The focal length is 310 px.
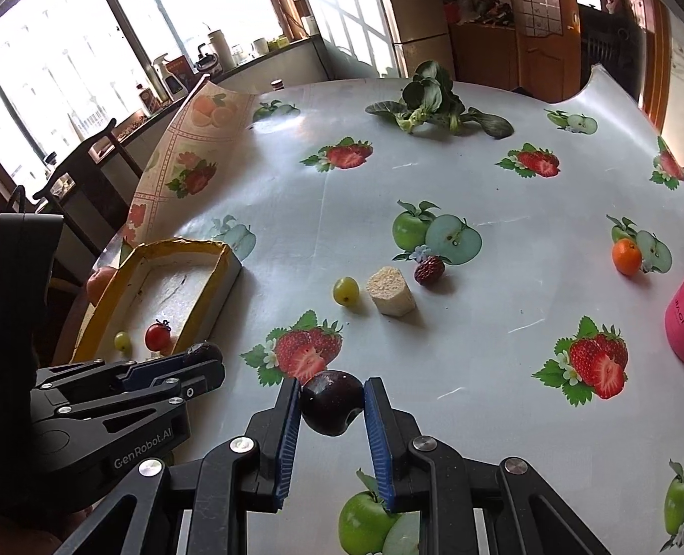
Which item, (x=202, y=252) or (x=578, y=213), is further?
(x=202, y=252)

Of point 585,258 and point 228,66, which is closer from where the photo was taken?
point 585,258

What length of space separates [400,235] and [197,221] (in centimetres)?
29.9

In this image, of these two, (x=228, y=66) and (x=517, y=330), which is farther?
(x=228, y=66)

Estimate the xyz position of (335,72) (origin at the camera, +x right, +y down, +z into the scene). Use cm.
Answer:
(-2.4, -124.9, 157.0)

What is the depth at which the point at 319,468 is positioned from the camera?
19.3cm

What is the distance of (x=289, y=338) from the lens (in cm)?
27.7

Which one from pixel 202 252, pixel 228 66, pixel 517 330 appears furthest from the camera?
pixel 228 66

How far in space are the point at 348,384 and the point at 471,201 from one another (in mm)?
271

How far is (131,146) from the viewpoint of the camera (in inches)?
40.07

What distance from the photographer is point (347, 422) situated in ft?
0.394

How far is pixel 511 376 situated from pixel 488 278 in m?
0.095

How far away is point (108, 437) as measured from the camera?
0.240 feet

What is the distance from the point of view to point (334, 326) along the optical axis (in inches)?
10.75

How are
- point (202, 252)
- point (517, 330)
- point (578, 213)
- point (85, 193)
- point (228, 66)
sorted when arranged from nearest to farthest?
point (517, 330)
point (578, 213)
point (202, 252)
point (85, 193)
point (228, 66)

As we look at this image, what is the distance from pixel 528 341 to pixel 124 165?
1446mm

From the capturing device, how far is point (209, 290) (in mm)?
295

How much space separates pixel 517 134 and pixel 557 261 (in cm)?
23.0

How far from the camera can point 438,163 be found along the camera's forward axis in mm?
356

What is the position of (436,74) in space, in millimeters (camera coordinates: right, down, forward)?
(142, -306, 373)

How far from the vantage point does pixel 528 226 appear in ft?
0.917

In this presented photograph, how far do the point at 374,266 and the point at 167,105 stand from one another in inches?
54.74

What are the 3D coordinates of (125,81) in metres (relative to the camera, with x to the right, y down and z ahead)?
(-1.025, -0.997, 0.991)
